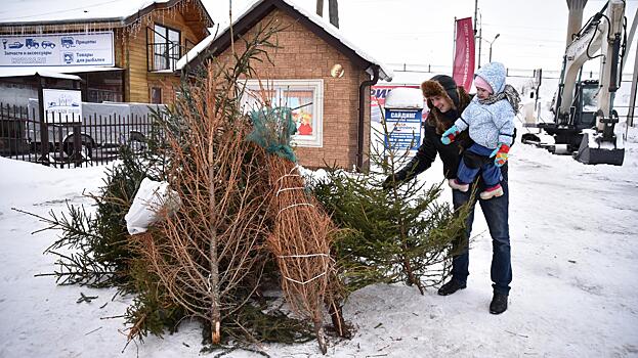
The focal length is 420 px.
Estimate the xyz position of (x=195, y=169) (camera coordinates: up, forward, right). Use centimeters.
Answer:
(7, 301, -89)

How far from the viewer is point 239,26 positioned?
1011 centimetres

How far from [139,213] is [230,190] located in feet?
2.29

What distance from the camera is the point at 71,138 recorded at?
43.6 ft

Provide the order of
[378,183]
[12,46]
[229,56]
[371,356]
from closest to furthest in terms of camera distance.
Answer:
[371,356]
[378,183]
[229,56]
[12,46]

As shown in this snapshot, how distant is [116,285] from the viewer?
12.3ft

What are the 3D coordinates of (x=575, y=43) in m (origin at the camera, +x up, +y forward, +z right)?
(5.12, 15.91, 9.66)

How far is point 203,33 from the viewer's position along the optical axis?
24.7m

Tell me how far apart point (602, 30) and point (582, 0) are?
4486 mm

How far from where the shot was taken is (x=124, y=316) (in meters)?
2.86

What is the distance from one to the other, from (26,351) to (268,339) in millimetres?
1599

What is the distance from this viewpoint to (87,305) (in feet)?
11.2

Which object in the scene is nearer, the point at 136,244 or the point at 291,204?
the point at 291,204

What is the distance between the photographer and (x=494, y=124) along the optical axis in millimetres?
3121

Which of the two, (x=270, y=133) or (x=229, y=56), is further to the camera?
(x=229, y=56)

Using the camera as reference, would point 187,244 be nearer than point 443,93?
Yes

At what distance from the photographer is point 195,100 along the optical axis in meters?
3.19

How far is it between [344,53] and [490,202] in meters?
6.83

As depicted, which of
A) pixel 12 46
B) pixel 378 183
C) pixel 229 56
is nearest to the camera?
pixel 378 183

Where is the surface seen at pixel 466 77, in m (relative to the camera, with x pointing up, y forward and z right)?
(3.96, 16.38, 5.73)

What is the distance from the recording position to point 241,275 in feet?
10.1

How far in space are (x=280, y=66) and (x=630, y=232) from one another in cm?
764

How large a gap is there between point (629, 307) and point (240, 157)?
342cm
